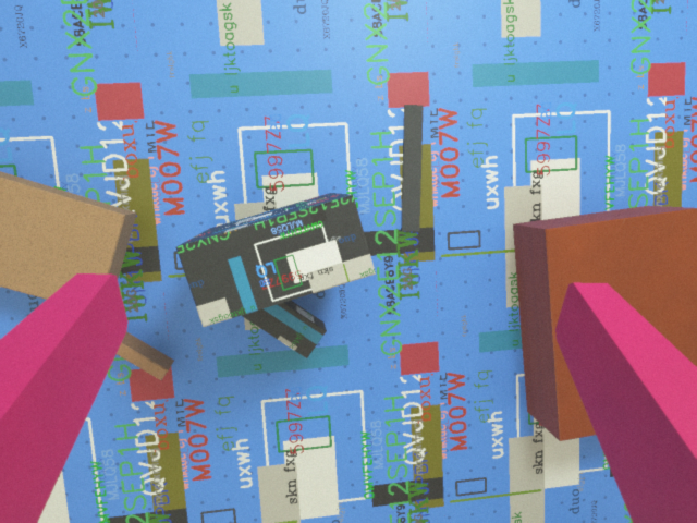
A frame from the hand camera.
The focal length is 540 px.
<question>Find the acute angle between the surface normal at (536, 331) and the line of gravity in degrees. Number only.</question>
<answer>90</answer>
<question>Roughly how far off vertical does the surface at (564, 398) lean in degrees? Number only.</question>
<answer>90</answer>
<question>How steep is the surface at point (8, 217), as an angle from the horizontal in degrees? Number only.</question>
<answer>0</answer>
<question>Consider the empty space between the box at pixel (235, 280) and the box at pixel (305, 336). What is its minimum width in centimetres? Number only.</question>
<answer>0.5</answer>
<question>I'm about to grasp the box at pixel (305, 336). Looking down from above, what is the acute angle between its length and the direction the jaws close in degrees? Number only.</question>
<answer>35</answer>
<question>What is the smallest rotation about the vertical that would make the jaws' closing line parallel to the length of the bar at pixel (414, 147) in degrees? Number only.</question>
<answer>90</answer>
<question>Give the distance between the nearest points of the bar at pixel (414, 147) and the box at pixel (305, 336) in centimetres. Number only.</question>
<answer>9.0</answer>
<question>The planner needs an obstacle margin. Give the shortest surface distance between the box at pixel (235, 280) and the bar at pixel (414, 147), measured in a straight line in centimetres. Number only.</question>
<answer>4.3</answer>
